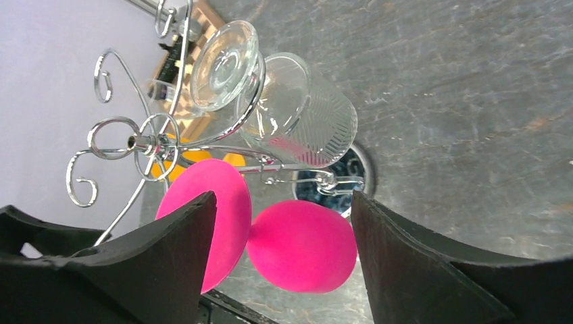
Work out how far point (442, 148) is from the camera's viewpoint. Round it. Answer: 40 cm.
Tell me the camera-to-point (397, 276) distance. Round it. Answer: 9 cm.
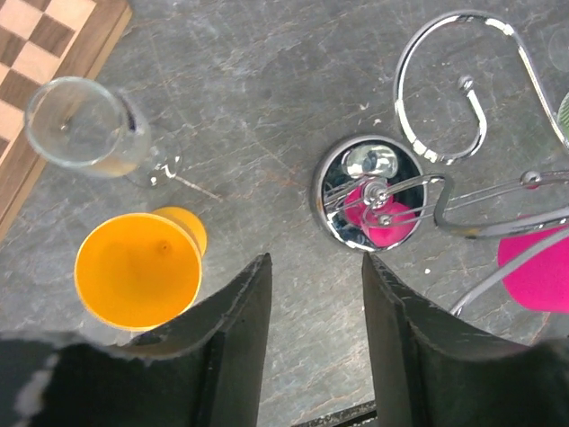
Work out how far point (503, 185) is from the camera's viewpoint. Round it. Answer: 50 cm.
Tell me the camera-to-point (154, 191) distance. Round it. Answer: 44 cm.
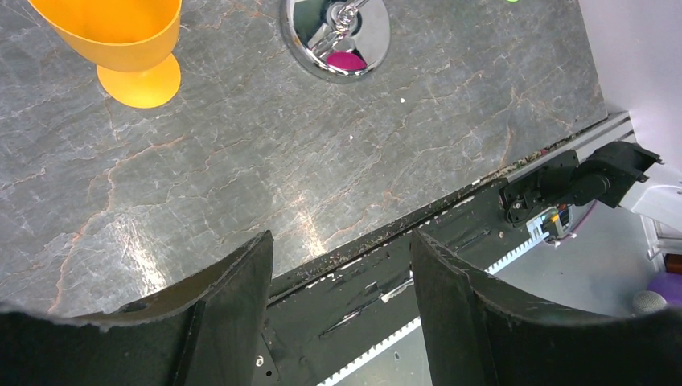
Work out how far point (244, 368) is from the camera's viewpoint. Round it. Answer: 10 cm.
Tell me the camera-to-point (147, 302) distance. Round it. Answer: 8 cm.
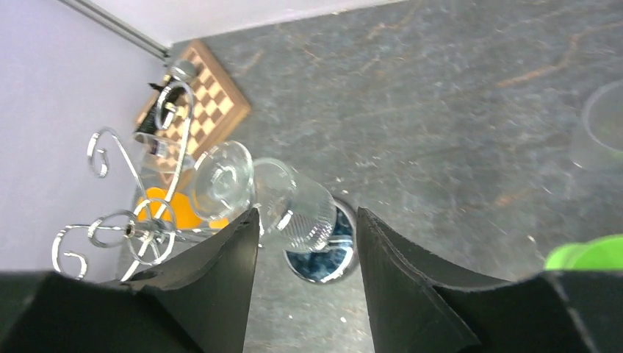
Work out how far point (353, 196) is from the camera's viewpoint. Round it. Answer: 53 cm.
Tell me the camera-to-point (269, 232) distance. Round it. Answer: 24 cm.
